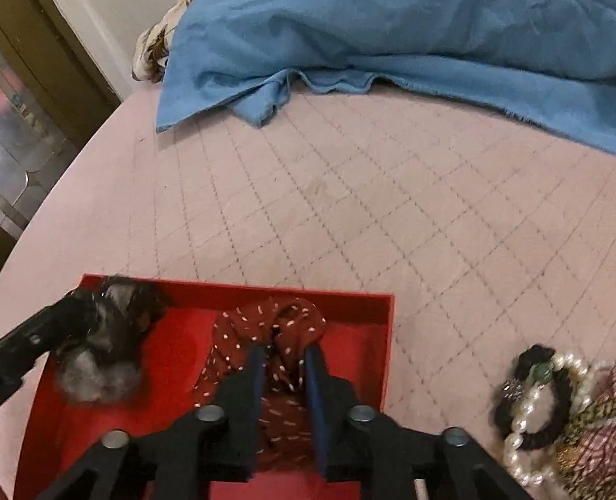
When you look at this photo, can you tell me which of the two, the surface at (482, 92) or the surface at (198, 18), is positioned farther away from the camera that took it?
Answer: The surface at (198, 18).
When you look at this photo, can you tell me which of the two, the surface at (136, 308) or the surface at (388, 221), is positioned farther away from the camera that took it?
Answer: The surface at (388, 221).
When you look at this photo, can you tell me which of the two, the surface at (298, 171) or the surface at (464, 275), is positioned farther away from the camera that took it?
Answer: The surface at (298, 171).
What's the z-distance of the surface at (351, 252) from the camera? A rough figure will do.
Answer: 208 millimeters.
Estimate the real-world distance between the surface at (198, 18) and the surface at (388, 221). A rough figure will do.
Answer: 428 millimeters.
Next, the distance between the surface at (351, 252) and the surface at (464, 275). A rough figure will do.
Answer: 77 millimeters.
Determine the distance from the surface at (136, 308) to the surface at (298, 171). A rough figure will do.
Answer: 174 millimeters.
